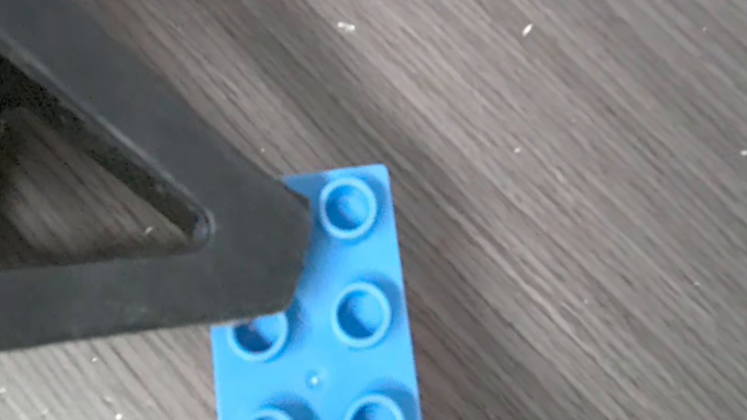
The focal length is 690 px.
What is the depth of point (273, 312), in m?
0.101
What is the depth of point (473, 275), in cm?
14.9
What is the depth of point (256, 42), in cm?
16.0
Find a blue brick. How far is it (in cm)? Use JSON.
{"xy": [314, 367], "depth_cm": 10.5}
